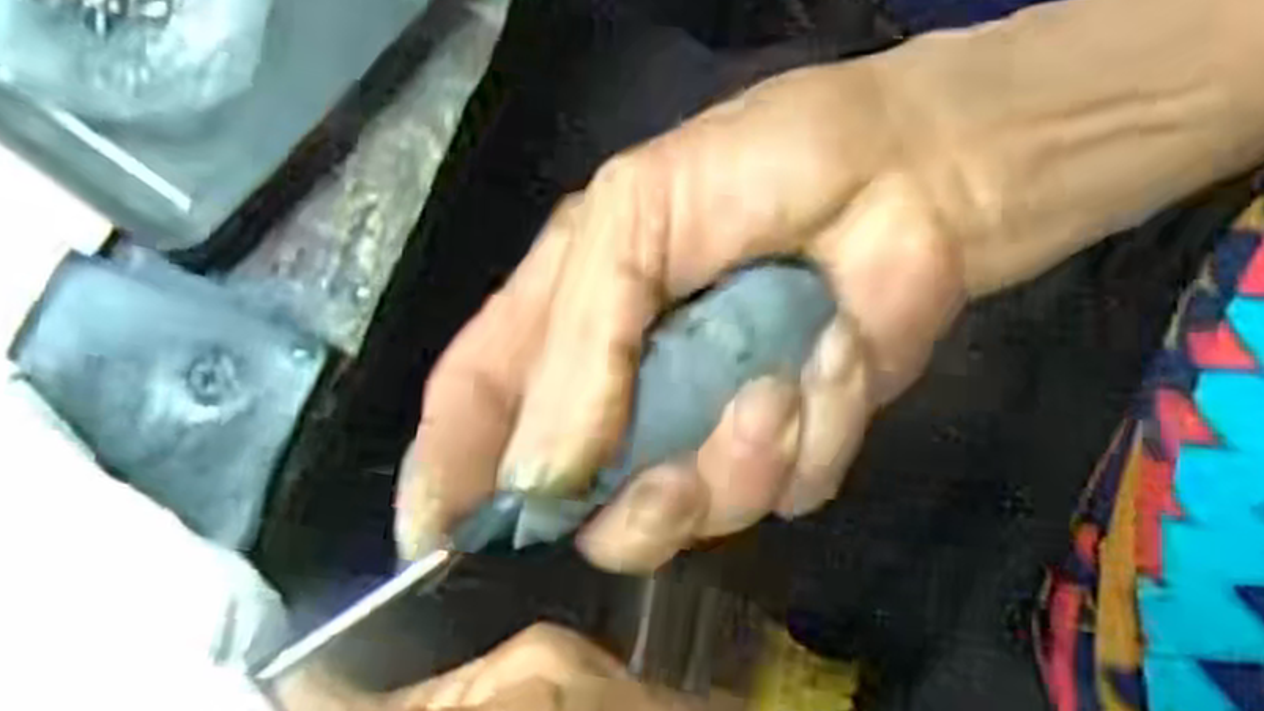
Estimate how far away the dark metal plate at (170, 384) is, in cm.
24.0
